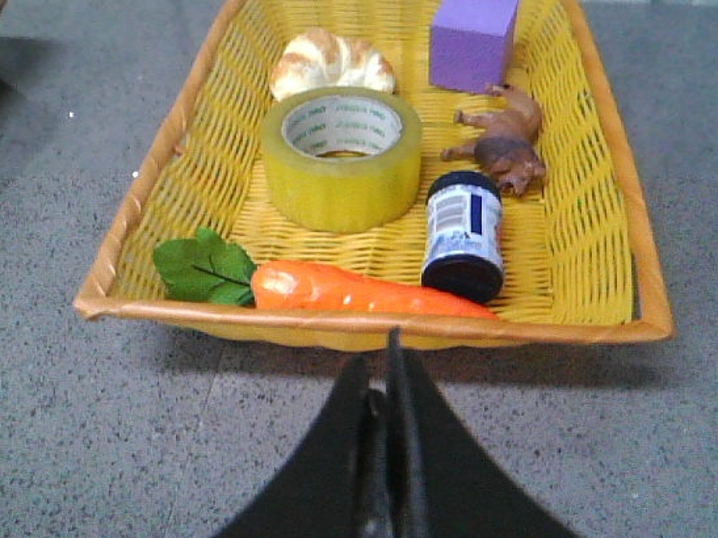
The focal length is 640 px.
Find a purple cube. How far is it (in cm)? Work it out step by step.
Position in the image: (473, 28)
Edges: (431, 33), (511, 46)
Apparent size = √((511 − 431)² + (46 − 33)²) = 81 px
Actual size ≈ 6.4 cm
Depth = focal length × actual size ÷ apparent size = 640 × 6.4 ÷ 81 = 50.6 cm
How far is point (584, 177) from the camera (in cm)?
41.6
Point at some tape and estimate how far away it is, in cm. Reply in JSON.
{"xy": [341, 146], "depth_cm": 49.3}
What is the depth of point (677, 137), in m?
0.519
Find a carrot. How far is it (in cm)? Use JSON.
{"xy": [284, 284], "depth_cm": 35.0}
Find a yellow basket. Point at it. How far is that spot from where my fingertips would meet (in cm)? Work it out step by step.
Where the fingertips would meet: pixel (387, 403), depth ≈ 11.7 cm
Yellow basket: pixel (580, 257), depth ≈ 38.1 cm
Forward = object depth − fingertip depth = 38.1 − 11.7 = 26.4 cm
Right of the fingertips ≈ 12.0 cm
Down from the fingertips ≈ -1.3 cm
Total distance = √(forward² + right² + down²) = √(26.4² + 12.0² + (-1.3)²) = 29.0 cm
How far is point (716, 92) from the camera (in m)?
0.569
